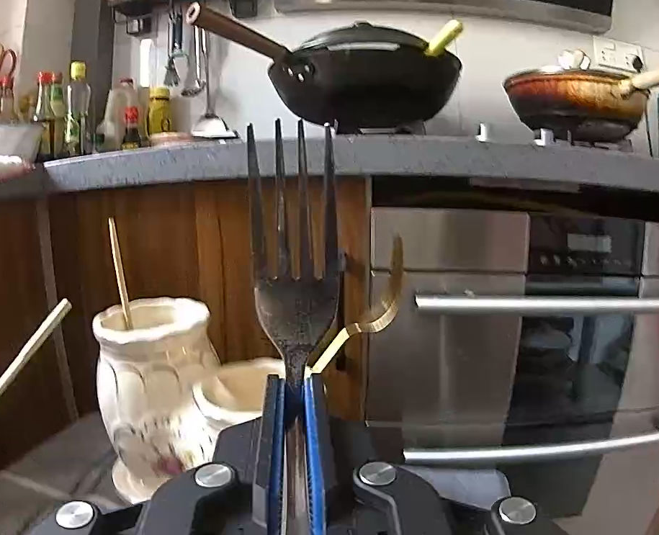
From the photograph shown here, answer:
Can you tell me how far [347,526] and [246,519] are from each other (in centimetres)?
1.8

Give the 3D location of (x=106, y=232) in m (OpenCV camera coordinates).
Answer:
(-0.311, -0.051, 0.568)

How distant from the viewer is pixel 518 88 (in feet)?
2.518

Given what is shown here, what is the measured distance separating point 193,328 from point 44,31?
3.571ft

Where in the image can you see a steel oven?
[570,307]

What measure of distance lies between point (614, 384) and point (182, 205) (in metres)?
0.666

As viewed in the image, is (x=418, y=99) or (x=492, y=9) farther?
(x=492, y=9)

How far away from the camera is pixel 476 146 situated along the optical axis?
1.575 feet

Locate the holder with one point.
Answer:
(152, 379)

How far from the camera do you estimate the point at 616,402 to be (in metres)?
0.551

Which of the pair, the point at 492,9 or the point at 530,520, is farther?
the point at 492,9

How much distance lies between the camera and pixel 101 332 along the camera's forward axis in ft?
0.848

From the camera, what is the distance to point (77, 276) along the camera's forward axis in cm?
58.6

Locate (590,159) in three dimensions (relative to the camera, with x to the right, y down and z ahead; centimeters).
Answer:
(32.3, -13.4, 46.9)

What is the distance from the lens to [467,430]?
22.67 inches

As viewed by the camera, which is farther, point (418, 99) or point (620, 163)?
point (418, 99)

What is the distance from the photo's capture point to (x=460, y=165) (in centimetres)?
48.6

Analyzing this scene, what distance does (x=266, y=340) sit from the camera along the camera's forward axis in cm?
57.6

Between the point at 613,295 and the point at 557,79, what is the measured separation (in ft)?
1.331

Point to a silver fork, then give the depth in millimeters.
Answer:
(296, 300), 128 millimeters
